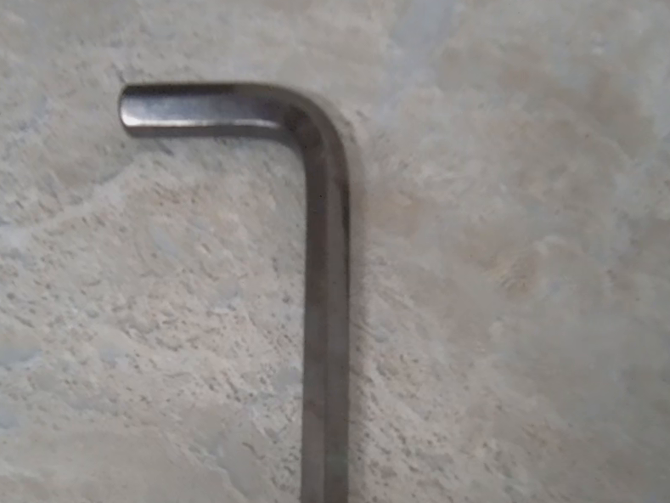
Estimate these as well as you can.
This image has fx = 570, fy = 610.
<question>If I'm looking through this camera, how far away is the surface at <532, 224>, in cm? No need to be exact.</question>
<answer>Along the camera's viewing axis, the surface at <532, 224> is 11 centimetres out.</answer>
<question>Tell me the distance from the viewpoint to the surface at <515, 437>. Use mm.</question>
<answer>The surface at <515, 437> appears at a camera distance of 100 millimetres.</answer>
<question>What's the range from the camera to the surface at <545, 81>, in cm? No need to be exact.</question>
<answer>Seen from the camera, the surface at <545, 81> lies at a depth of 12 centimetres.</answer>
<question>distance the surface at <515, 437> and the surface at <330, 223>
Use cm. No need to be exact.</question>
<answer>The direct distance between the surface at <515, 437> and the surface at <330, 223> works out to 5 centimetres.</answer>
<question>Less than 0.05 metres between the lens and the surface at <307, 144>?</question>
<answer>No</answer>
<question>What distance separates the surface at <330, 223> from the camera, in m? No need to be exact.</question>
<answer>The estimated depth of the surface at <330, 223> from the camera is 0.10 metres.</answer>
